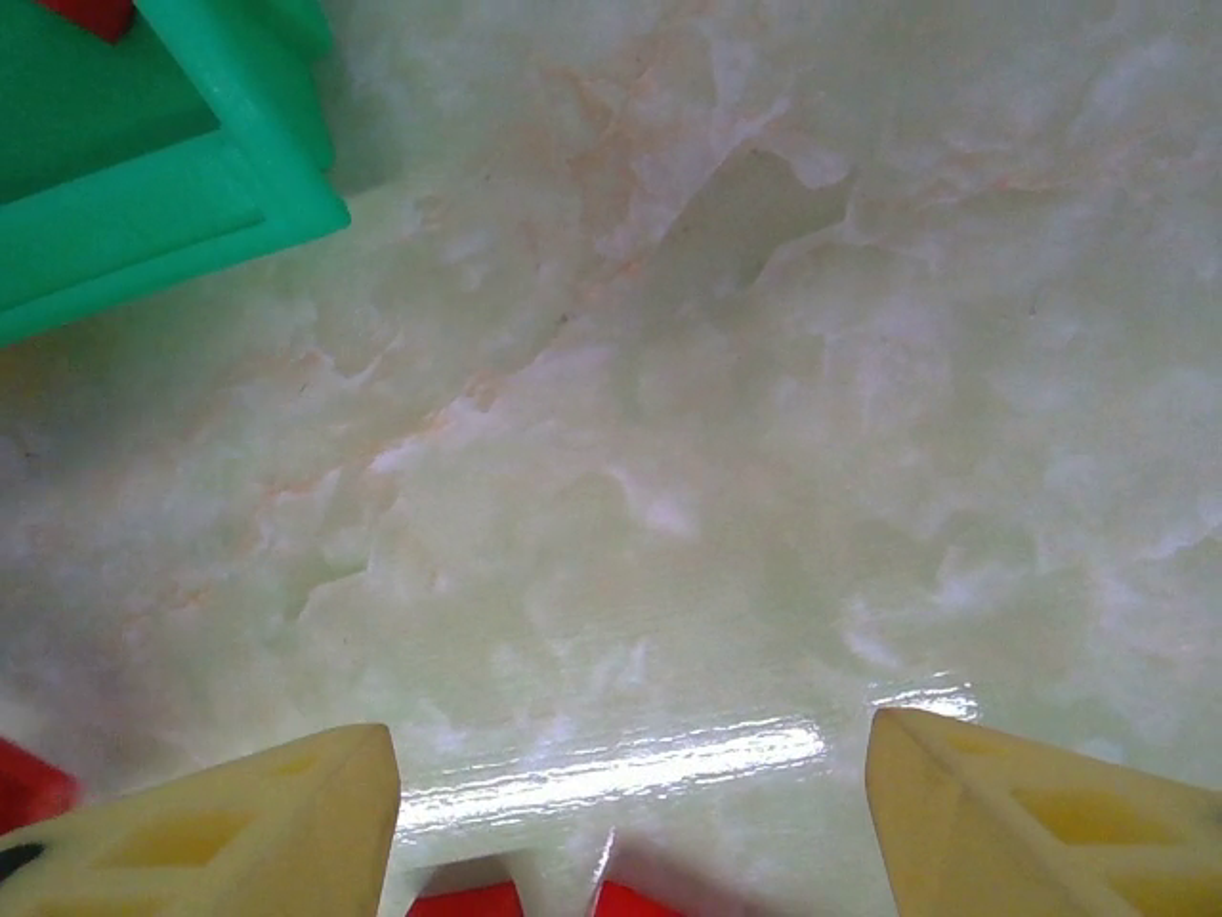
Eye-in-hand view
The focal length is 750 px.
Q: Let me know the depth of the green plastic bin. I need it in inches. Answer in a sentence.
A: The z-distance from the camera to the green plastic bin is 6.1 inches.
